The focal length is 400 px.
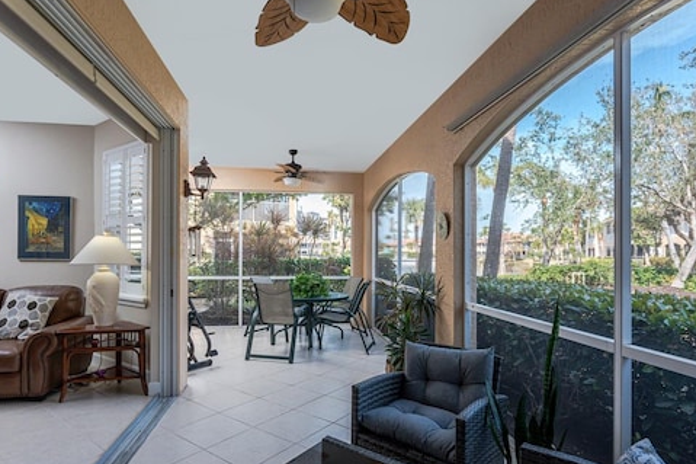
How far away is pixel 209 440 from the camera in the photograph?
259 centimetres

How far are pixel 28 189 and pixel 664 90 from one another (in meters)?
5.49

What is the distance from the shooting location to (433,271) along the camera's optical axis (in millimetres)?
4188

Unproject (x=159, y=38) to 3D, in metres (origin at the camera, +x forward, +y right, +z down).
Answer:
(2.68, -1.27, -1.29)

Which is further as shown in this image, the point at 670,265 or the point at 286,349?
the point at 286,349

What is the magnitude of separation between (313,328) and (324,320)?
0.25m

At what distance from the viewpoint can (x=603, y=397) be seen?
1.94 metres

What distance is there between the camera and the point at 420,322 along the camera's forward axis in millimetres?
3882

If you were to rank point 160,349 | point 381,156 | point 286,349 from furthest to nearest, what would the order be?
point 381,156
point 286,349
point 160,349

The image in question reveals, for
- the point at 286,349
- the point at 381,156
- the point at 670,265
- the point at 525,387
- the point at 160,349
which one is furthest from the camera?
the point at 381,156

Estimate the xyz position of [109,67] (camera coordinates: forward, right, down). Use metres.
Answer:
(2.26, -1.36, -0.93)

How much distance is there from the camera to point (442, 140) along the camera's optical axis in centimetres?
371

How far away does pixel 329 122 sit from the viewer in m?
4.48

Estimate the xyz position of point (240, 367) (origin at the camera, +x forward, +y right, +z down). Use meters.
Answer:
(4.26, -1.19, 1.49)

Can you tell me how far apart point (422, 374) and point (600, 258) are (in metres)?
1.17

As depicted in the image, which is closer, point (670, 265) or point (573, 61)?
point (670, 265)

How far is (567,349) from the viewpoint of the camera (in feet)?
7.25

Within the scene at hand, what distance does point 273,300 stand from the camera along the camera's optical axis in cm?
460

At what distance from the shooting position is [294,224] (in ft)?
22.6

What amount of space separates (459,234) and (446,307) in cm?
66

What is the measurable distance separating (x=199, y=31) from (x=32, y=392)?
3.11 metres

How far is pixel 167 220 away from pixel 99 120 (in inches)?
74.7

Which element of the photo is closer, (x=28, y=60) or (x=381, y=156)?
(x=28, y=60)
